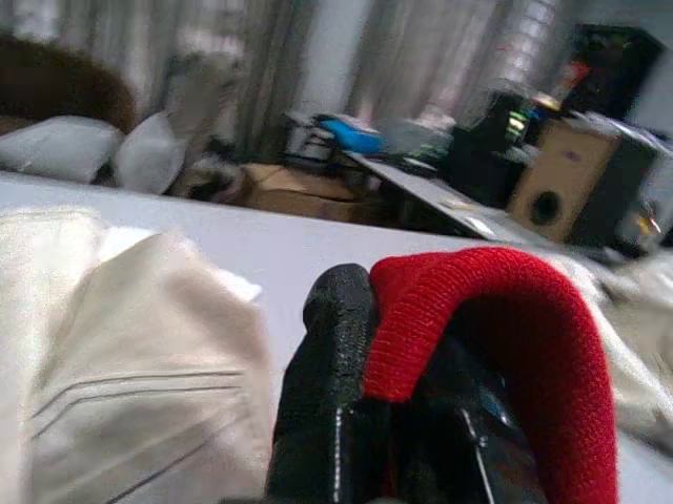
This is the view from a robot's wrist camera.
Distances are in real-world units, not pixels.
Going straight from point [172, 475] to point [88, 419] covers 1.4 inches.
The 3D distance between point [110, 306] and point [129, 292] comes to 0.4 inches.
Point [129, 292] appears at a camera distance of 7.3 inches.
